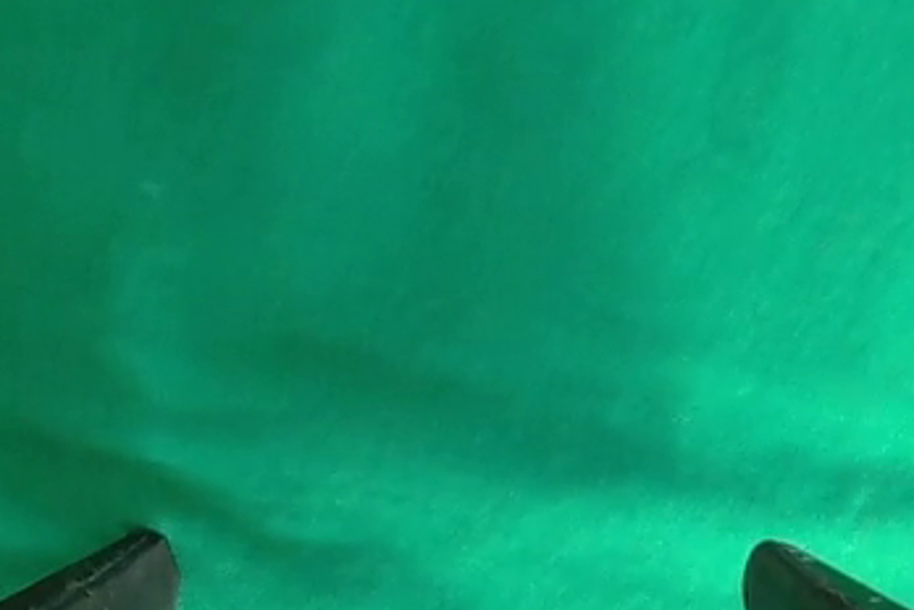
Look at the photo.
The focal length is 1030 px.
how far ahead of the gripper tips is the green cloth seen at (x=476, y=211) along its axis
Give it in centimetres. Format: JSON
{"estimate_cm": 2.9}
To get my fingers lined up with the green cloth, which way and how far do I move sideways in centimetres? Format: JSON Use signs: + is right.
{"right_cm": 0.3}
